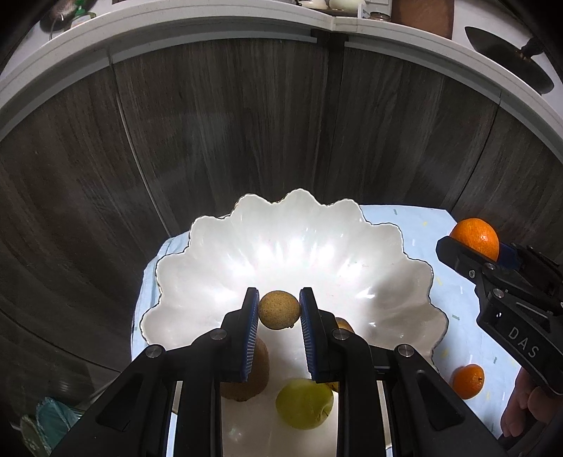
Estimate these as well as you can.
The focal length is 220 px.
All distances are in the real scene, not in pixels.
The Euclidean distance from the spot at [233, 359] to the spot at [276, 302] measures 4.2 centimeters.
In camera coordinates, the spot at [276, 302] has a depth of 10.6 centimeters.
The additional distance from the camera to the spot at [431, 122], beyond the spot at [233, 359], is 22.8 centimeters.
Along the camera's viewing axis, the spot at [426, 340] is 15.7 centimeters out.
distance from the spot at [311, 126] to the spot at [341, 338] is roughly 51.9 centimeters
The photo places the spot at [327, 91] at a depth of 42.8 centimeters.
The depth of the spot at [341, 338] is 7.4 centimeters.
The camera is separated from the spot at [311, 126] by 48.1 centimeters.
